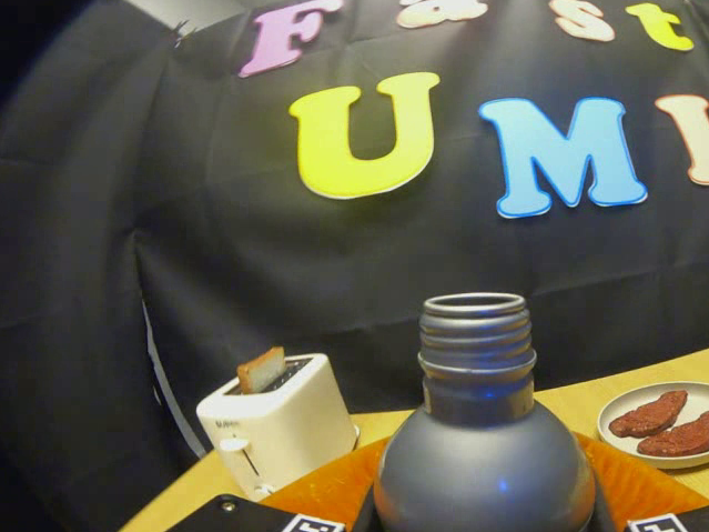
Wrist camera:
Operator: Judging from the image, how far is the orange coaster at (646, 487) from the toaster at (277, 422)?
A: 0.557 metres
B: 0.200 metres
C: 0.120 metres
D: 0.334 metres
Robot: D
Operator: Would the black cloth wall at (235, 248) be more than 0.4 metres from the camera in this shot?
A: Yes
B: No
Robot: A
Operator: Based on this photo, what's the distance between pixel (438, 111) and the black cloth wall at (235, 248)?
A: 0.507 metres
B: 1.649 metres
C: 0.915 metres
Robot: A
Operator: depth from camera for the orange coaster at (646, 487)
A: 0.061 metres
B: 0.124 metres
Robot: A
